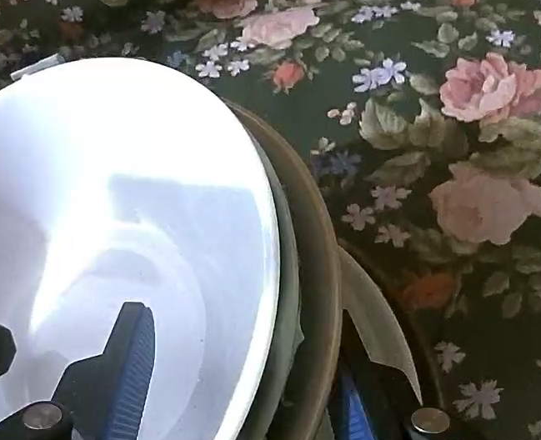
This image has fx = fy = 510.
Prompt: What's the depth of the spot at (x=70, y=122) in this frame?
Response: The distance between the lens and the spot at (x=70, y=122) is 5.9 in.

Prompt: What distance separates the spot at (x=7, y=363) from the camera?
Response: The distance between the lens and the spot at (x=7, y=363) is 5.5 in.

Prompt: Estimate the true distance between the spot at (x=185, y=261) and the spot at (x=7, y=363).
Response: The Euclidean distance from the spot at (x=185, y=261) to the spot at (x=7, y=363) measures 2.6 in.

